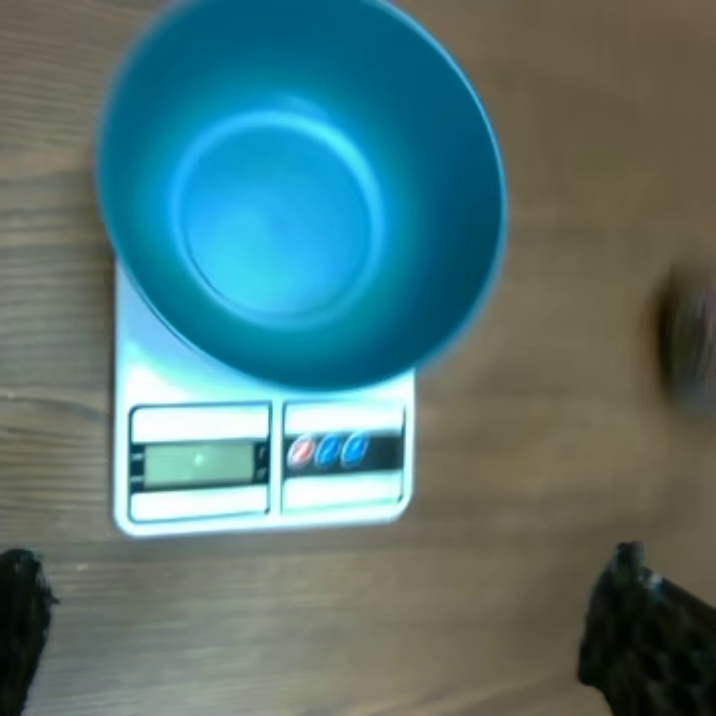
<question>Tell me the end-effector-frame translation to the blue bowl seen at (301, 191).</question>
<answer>The fingertips need to go 1.4 centimeters left, 0.7 centimeters up and 24.7 centimeters forward.</answer>
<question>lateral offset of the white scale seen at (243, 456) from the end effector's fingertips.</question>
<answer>Around 4.1 centimeters left.</answer>
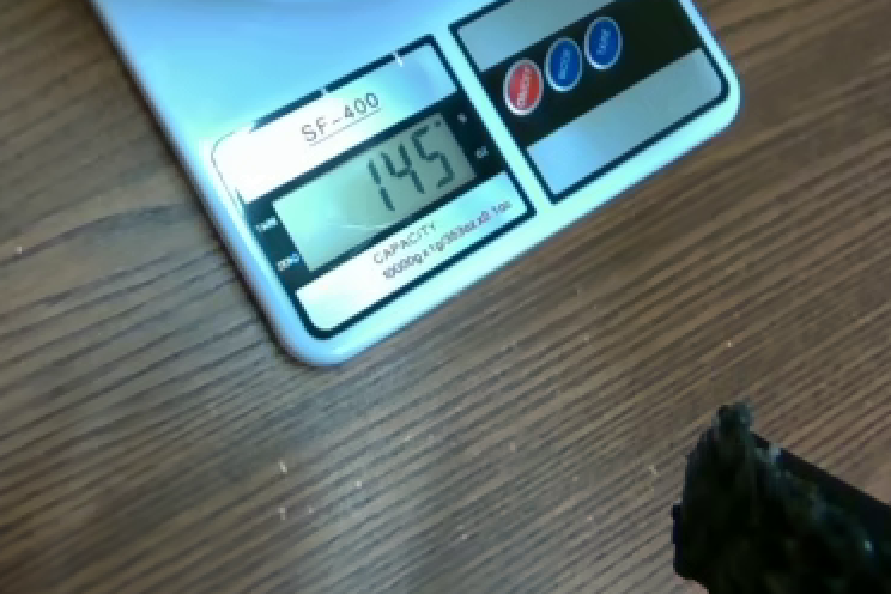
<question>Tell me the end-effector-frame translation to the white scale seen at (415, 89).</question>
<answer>The fingertips need to go 2.3 centimeters right, 0.4 centimeters up and 12.6 centimeters forward.</answer>
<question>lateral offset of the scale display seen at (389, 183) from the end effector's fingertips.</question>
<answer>Around 1.5 centimeters right.</answer>
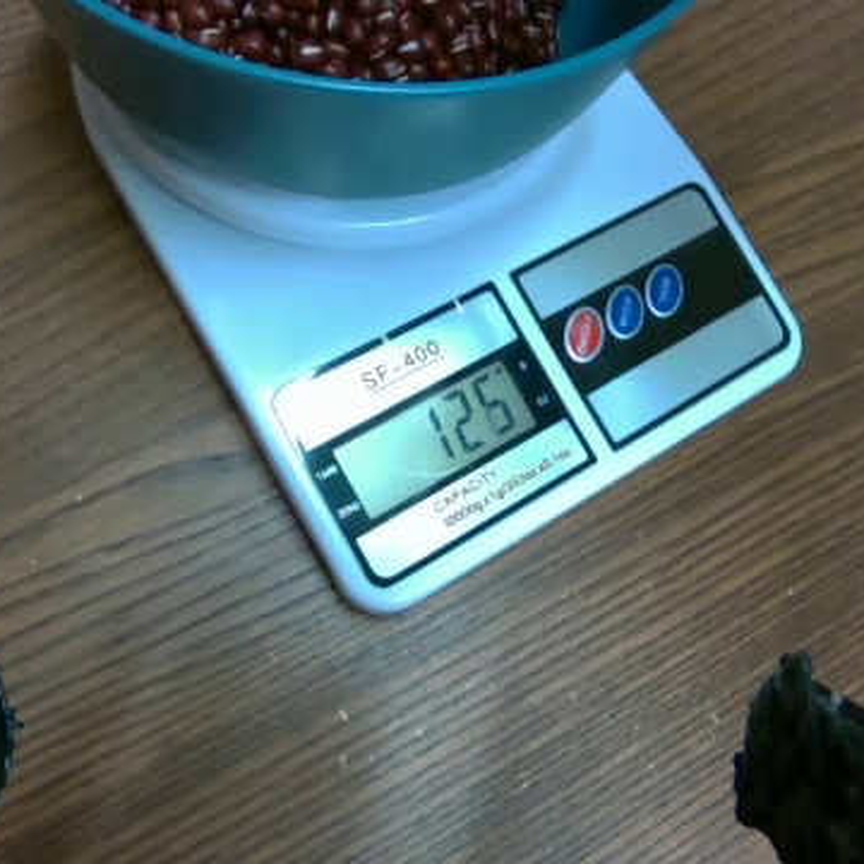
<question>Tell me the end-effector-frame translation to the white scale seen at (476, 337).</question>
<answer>The fingertips need to go 2.3 centimeters right, 0.4 centimeters up and 12.6 centimeters forward.</answer>
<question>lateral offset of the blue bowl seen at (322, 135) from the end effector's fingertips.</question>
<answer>Around 1.2 centimeters left.</answer>
